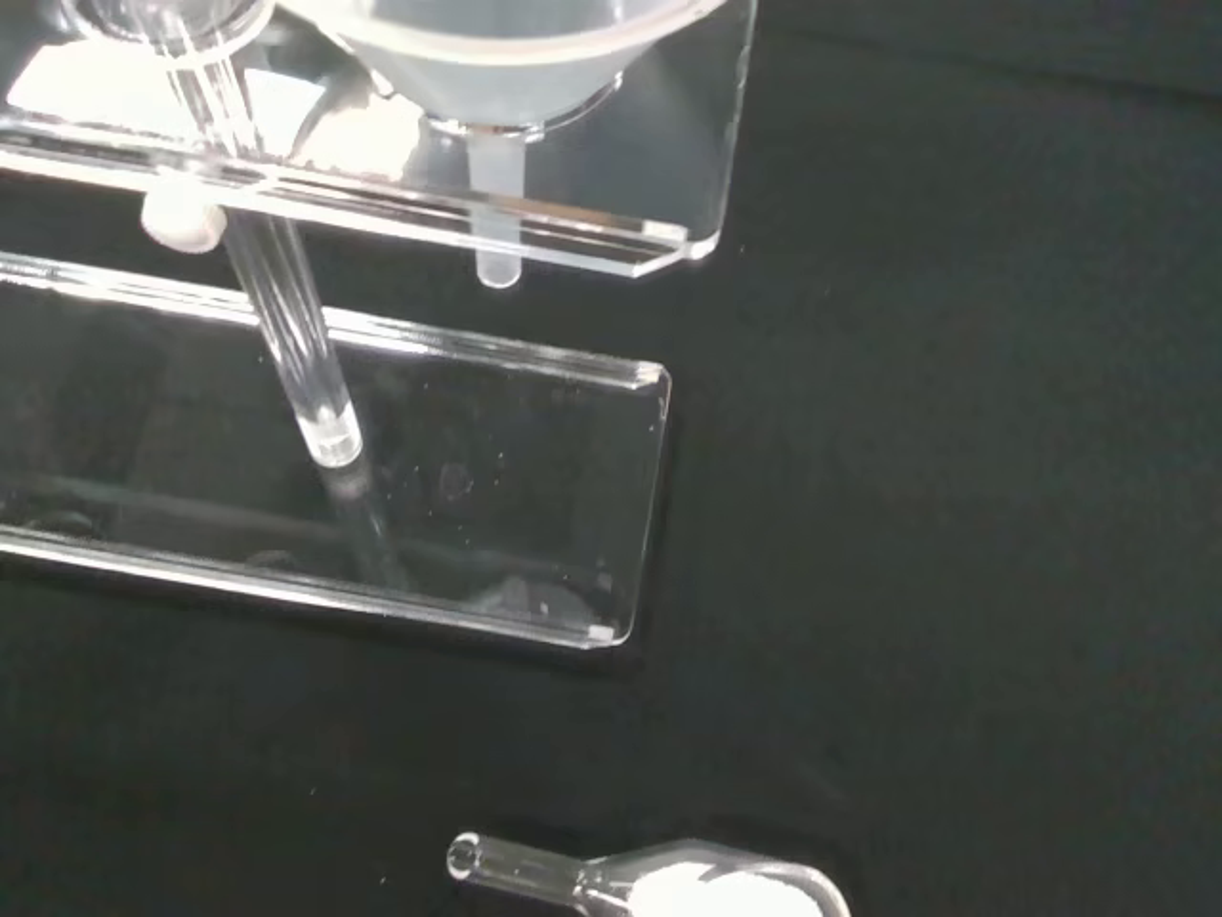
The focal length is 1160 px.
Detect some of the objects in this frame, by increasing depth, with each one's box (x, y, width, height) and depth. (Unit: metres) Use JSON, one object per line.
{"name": "white plastic funnel", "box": [281, 0, 445, 197], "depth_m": 0.158}
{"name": "clear glass flask", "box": [447, 833, 403, 84], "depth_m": 0.312}
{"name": "clear acrylic stand", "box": [0, 0, 754, 648], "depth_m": 0.366}

